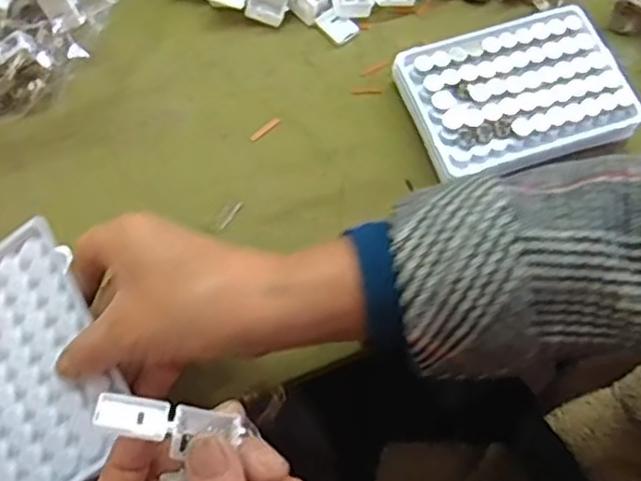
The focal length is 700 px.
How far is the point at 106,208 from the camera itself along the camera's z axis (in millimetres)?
421

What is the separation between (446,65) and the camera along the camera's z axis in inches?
17.11

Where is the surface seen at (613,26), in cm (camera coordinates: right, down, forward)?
(20.1, -14.7, 47.6)

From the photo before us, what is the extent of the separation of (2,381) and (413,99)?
283 millimetres

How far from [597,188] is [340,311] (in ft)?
0.39

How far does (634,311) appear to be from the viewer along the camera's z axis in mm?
282

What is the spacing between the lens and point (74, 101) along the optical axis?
0.45 meters

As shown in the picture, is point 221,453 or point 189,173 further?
point 189,173

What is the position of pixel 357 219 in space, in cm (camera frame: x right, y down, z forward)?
(2.3, -1.3, 42.0)

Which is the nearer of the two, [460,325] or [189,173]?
[460,325]

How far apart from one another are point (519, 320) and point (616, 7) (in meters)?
0.29

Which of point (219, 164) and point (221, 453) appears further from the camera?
point (219, 164)

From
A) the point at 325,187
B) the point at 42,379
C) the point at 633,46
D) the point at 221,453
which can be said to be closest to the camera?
the point at 221,453

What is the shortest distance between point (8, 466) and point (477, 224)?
0.831 ft

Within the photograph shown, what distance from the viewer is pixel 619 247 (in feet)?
0.93

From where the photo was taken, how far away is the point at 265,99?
1.488 feet

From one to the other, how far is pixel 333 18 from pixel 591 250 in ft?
0.88

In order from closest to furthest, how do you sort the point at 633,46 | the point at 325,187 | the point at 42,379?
the point at 42,379, the point at 325,187, the point at 633,46

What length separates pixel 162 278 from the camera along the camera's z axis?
0.995ft

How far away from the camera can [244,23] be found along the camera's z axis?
0.48 metres

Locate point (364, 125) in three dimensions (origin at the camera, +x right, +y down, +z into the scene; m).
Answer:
(0.028, -0.074, 0.444)

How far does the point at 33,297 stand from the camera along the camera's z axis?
1.177 ft
